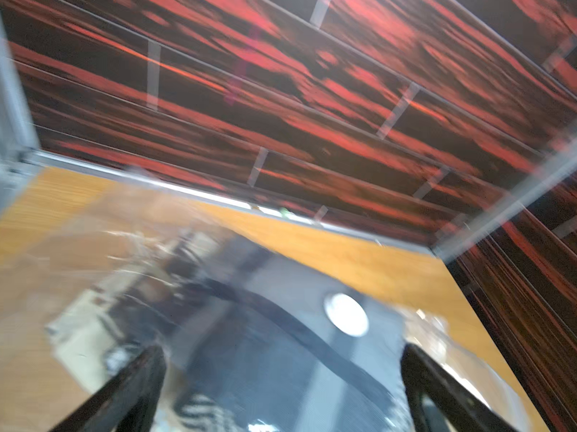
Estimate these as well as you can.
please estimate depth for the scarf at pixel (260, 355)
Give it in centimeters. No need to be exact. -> 25 cm.
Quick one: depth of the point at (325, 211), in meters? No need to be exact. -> 0.69 m.
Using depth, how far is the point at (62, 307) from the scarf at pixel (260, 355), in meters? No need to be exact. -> 0.29 m.
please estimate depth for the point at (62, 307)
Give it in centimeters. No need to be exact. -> 31 cm.
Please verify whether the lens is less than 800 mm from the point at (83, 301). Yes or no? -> Yes.
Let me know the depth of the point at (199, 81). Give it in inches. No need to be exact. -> 16 in.
